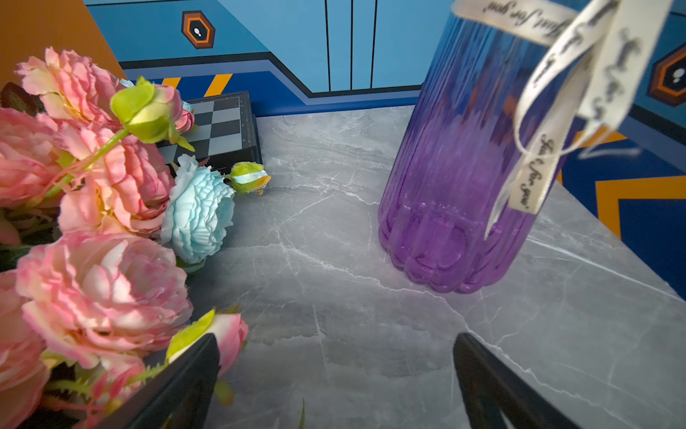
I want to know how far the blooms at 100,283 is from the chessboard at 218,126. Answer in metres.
0.244 m
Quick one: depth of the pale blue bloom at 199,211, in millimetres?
159 mm
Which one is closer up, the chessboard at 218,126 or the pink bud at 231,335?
The pink bud
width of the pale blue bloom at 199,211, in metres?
0.048 m
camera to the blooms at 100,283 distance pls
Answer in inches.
4.1 in
